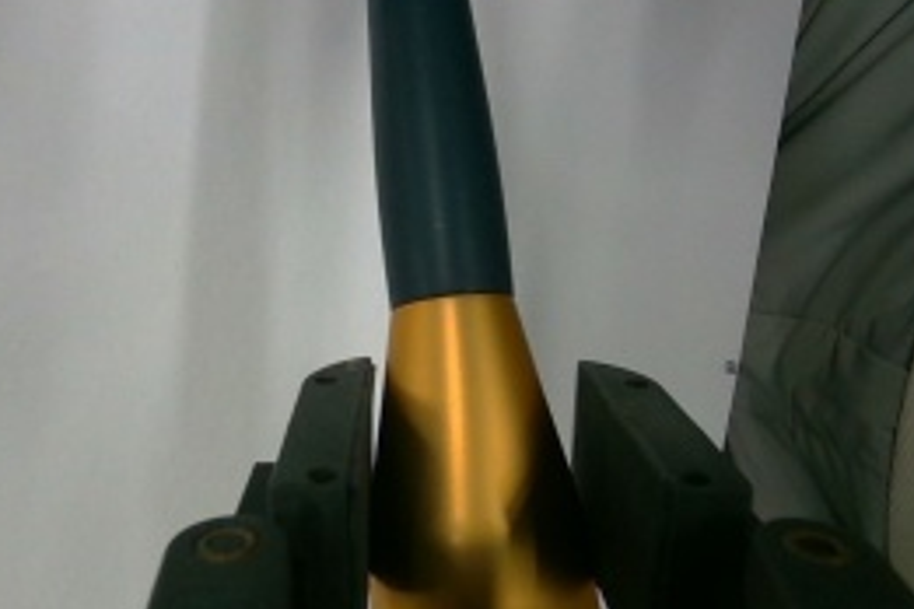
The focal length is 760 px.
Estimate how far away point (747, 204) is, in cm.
18.2
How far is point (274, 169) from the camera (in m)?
0.177
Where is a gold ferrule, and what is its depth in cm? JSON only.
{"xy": [481, 589], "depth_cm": 7.8}
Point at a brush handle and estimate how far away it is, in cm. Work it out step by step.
Position in the image: (446, 257)
Endpoints: (376, 130), (487, 116)
Size in pixels = sqrt((487 - 376)^2 + (130 - 116)^2) = 112 px
True size: about 1.3 cm
Distance = focal length * true size / size in pixels = 760 * 1.3 / 112 = 8.8 cm
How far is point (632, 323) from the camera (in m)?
0.184
